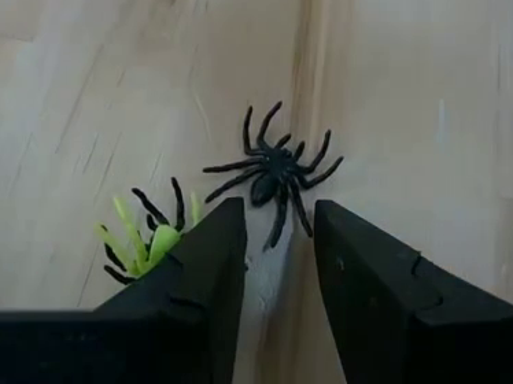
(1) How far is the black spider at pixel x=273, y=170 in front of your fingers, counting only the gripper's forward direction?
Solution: 0.8 cm.
